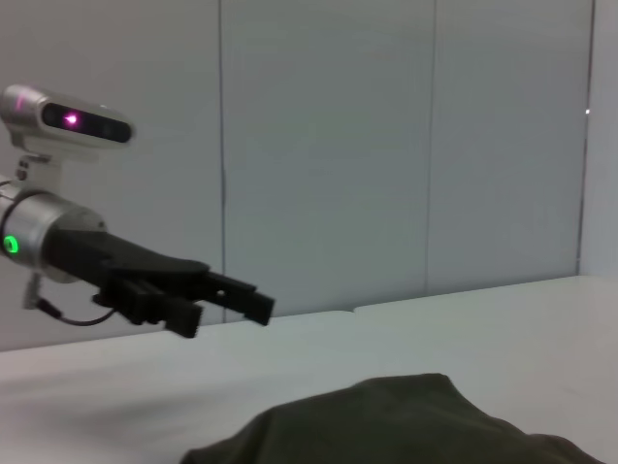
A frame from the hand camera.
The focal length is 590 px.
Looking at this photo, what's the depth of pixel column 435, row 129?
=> approx. 105.4 cm
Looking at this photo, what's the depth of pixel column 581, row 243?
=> approx. 126.6 cm
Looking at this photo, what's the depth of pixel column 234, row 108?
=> approx. 86.3 cm
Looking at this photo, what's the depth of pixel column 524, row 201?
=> approx. 118.4 cm
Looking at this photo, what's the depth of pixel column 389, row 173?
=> approx. 101.5 cm
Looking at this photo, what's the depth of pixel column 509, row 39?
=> approx. 111.2 cm
